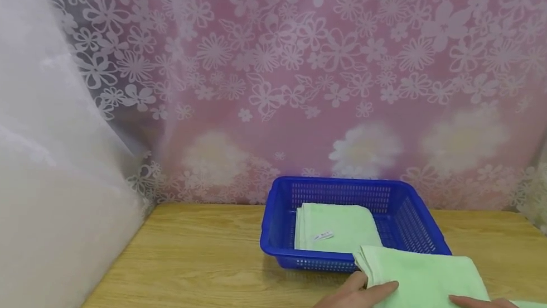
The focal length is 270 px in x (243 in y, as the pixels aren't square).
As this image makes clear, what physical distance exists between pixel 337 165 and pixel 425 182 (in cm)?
23.8

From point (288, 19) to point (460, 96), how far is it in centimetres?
39.0

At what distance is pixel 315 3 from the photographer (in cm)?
47.4

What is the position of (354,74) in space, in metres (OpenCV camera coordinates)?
(0.165, -0.179, 0.544)

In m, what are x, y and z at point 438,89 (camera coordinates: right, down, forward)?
(0.339, -0.146, 0.543)

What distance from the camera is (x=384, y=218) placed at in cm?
70.7

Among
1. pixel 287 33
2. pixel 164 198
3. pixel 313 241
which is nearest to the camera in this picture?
pixel 287 33

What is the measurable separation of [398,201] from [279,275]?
0.366 m

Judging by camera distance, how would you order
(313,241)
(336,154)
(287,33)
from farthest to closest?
(336,154), (313,241), (287,33)

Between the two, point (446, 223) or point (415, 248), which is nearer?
point (415, 248)

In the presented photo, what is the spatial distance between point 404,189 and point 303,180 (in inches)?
9.88

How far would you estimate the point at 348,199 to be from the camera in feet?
2.325

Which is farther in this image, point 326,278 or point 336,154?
point 336,154

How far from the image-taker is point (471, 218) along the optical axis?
687 mm

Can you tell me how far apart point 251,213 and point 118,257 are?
0.327 meters

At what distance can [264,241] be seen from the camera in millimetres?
518

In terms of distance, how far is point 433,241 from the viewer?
0.512m

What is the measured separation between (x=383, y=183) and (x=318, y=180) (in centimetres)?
16.4

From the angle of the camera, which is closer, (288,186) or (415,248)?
(415,248)

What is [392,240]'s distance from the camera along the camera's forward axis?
2.039 feet

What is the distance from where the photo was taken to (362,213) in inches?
25.08

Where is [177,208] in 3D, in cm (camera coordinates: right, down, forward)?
(-27.2, 17.3, 77.2)

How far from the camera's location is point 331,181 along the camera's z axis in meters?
0.691
